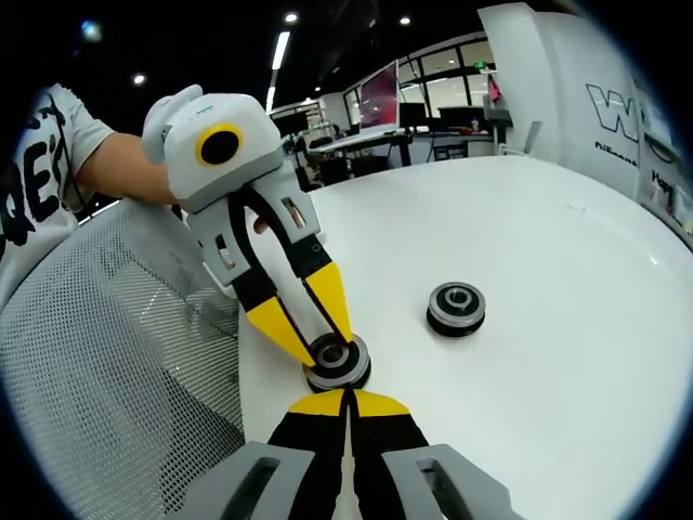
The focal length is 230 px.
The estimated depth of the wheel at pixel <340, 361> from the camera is 13.0 cm.
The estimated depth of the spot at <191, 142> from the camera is 8.7 cm.
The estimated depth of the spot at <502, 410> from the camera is 9.5 cm.
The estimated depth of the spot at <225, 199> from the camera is 13.5 cm.
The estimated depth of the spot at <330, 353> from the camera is 13.6 cm.
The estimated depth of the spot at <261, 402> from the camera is 13.5 cm.
